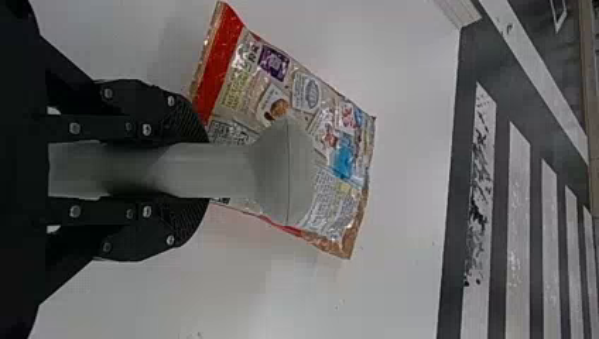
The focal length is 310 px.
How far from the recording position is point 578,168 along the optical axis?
4.537 metres

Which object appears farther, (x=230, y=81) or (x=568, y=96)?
(x=568, y=96)

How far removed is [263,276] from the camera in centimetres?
29.6

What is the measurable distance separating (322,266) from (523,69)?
405.2 centimetres

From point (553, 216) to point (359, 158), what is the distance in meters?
4.267

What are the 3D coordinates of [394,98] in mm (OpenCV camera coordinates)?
(138, -107, 467)

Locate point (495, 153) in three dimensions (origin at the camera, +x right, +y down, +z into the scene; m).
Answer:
(1.643, -0.129, 2.625)

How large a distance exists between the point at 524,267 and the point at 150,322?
342.2 centimetres

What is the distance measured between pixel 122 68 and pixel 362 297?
34.9cm

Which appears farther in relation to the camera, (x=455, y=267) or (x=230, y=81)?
(x=455, y=267)

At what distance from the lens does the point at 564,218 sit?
12.376ft

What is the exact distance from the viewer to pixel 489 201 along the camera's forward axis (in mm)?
2440

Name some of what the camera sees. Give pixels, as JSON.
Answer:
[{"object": "pale grey plastic handheld scanner", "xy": [283, 170]}]

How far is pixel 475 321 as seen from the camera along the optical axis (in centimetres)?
210.1

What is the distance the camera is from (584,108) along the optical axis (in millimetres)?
5254

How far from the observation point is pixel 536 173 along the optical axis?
3272 mm

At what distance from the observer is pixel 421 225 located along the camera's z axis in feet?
1.552

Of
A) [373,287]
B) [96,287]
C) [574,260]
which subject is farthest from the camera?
[574,260]
